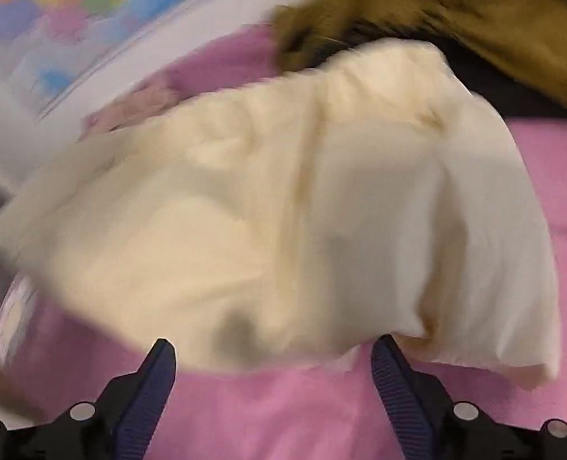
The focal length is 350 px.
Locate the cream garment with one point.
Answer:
(298, 216)

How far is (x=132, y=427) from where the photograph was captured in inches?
2.70

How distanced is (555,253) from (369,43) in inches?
10.41

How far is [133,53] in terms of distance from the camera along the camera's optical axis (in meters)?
0.546

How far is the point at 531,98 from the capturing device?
212 mm

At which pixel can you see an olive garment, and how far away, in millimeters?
(524, 18), 202 millimeters

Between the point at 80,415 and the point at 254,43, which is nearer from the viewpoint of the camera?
the point at 80,415

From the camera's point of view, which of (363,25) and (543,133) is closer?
(543,133)

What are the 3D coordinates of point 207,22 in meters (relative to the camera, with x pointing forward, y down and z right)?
(0.465, -0.322, -0.113)

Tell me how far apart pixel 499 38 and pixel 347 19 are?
0.168 meters

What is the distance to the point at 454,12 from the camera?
246 millimetres

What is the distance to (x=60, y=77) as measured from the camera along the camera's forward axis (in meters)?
0.631

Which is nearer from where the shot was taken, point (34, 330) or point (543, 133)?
point (543, 133)

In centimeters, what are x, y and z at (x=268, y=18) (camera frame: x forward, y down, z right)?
(43.3, -30.1, -1.9)

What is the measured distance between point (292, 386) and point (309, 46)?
1.179 ft

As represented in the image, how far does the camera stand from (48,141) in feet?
2.870

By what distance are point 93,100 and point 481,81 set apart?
76.0 centimetres

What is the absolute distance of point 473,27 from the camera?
0.747ft

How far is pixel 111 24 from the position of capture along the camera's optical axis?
49.0 centimetres
